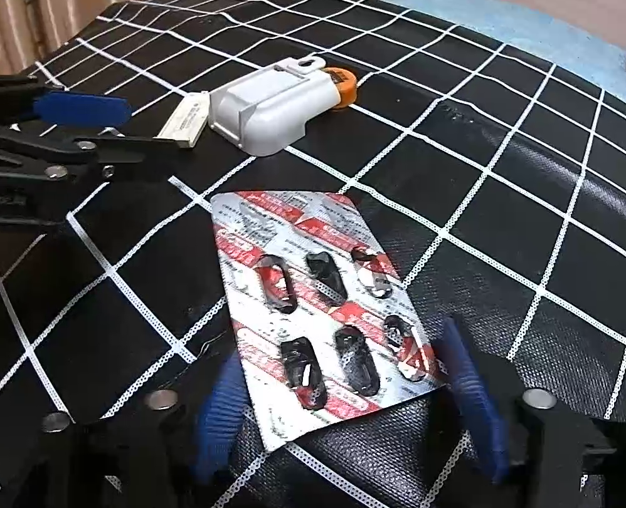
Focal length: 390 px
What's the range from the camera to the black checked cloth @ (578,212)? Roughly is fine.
About 16cm.
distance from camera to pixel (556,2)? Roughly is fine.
About 115cm.
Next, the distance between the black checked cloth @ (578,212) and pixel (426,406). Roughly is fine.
About 13cm.
